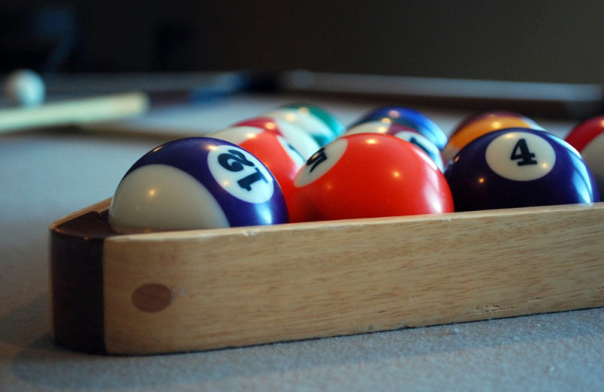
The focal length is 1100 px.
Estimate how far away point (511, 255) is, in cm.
38.9
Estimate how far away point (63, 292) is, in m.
0.36
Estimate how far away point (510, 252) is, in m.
0.39
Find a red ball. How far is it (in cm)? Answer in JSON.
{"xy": [368, 180], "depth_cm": 40.9}
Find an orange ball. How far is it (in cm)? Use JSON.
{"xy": [484, 128], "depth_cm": 53.7}
